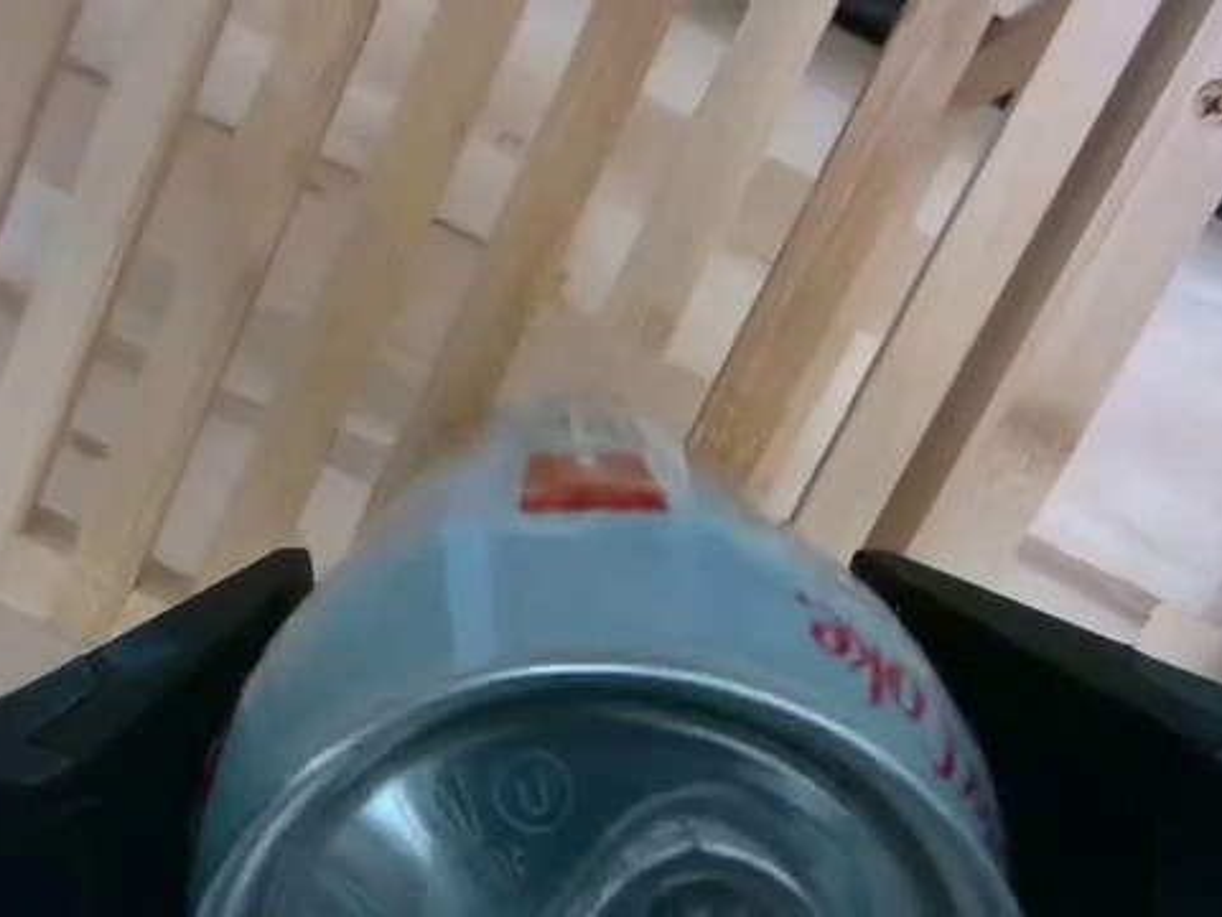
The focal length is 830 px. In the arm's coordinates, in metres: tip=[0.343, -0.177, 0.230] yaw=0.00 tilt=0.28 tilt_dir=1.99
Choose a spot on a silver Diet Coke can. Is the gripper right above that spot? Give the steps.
Silver Diet Coke can: at (604, 676)
Going straight down, the gripper lands at: (605, 591)
Offset right in the image ≈ 0.001 m
Offset up in the image ≈ 0.007 m (measured in the arm's xy plane; from this camera angle, the point appears below the landing spot)
Image right, in the arm's axes = (cos(yaw), sin(yaw)) = (cos(0.00), sin(0.00)) = (1.000, 0.000)
Image up, in the arm's axes = (-sin(yaw), cos(yaw)) = (0.000, 1.000)
Move = offset right * image right + offset up * image up = 0.001 * (1.000, 0.000) + 0.007 * (0.000, 1.000) = (0.001, 0.007) m
New position = tip + move = (0.343, -0.177) + (0.001, 0.007) = (0.344, -0.170) m
Distance to move = sqrt(0.001^2 + 0.007^2) = 0.007 m
Lined up (within 0.02 m)? 0.007 < 0.02, so yes
